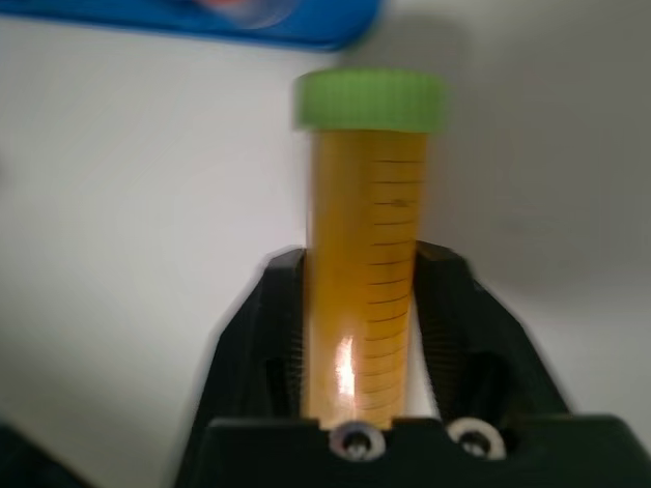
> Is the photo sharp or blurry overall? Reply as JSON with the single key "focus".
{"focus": "blurry"}
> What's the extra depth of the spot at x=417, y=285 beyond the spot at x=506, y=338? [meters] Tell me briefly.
Around 0.027 metres, I think.
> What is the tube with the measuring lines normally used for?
Holding and measuring samples
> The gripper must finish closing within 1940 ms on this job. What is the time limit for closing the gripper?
1940 ms
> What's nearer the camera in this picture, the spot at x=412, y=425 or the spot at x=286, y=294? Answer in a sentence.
The spot at x=412, y=425 sits closer.
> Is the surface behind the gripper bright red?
No, the surface is a pale whitish grey.
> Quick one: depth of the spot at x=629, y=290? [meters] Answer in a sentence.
That's 0.102 metres.
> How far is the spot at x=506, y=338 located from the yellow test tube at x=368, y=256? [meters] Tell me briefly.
Best guess: 0.032 metres.
